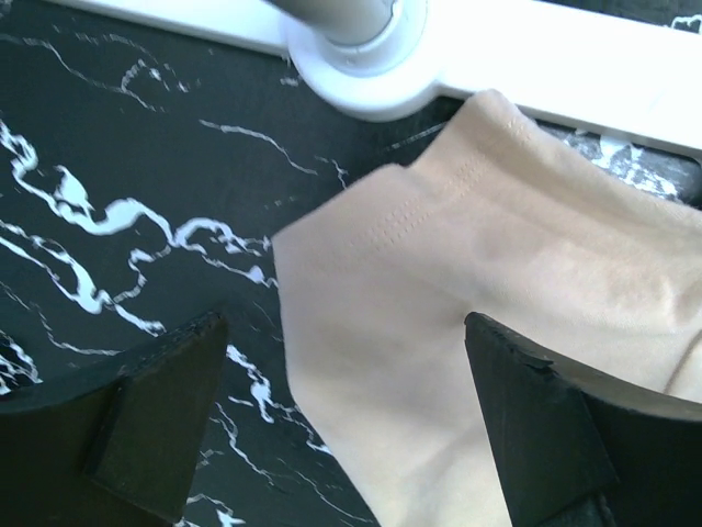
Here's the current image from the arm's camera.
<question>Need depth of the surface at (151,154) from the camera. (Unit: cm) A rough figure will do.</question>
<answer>The surface at (151,154) sits about 18 cm away.</answer>
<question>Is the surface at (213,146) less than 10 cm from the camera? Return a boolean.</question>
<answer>False</answer>
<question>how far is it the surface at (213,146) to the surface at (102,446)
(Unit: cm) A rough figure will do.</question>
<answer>Estimated: 13 cm.</answer>
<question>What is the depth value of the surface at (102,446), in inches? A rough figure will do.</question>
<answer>Estimated at 3 in.</answer>
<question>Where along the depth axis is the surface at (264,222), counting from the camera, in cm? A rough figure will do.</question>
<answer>I'd say 18 cm.</answer>
